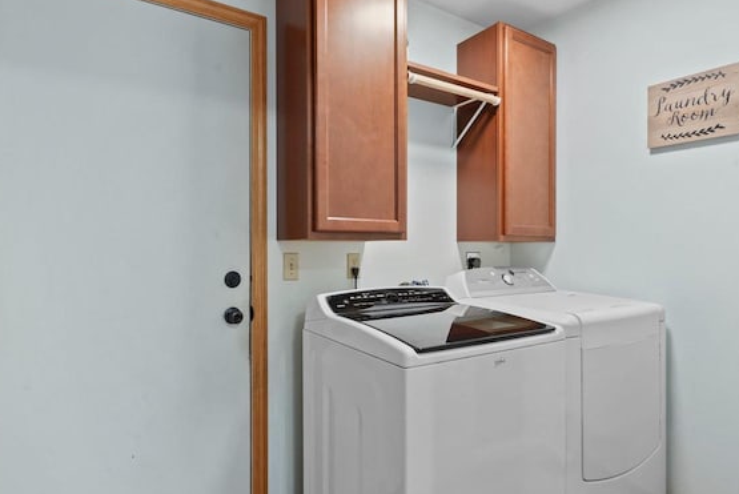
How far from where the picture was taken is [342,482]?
152cm

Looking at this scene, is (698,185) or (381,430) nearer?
(381,430)

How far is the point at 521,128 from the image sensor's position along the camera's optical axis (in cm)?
229

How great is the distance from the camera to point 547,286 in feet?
7.88

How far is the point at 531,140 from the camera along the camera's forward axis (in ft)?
7.68

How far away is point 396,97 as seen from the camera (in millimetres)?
1811

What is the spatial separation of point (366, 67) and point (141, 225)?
1.03 metres

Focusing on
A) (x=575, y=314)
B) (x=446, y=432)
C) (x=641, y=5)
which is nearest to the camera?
(x=446, y=432)

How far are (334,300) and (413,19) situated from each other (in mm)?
1507

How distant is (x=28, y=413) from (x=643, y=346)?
7.37 feet

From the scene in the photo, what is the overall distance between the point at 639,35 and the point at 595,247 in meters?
1.03

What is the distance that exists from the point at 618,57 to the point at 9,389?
2818mm

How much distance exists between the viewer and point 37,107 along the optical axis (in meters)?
1.41

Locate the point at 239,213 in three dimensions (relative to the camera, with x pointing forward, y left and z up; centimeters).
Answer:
(176, 52, 13)

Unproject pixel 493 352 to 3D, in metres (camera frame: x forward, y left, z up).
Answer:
(1.36, -0.38, -0.33)

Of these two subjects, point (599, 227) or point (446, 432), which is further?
point (599, 227)

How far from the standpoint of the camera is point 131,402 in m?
1.55

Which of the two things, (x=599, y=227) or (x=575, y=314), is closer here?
(x=575, y=314)

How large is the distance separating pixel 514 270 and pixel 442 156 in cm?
74

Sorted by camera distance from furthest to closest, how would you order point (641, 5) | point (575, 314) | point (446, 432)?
1. point (641, 5)
2. point (575, 314)
3. point (446, 432)

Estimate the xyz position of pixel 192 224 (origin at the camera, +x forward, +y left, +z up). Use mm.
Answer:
(1668, 666, 85)

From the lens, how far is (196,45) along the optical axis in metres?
1.67

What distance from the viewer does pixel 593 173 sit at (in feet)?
7.49
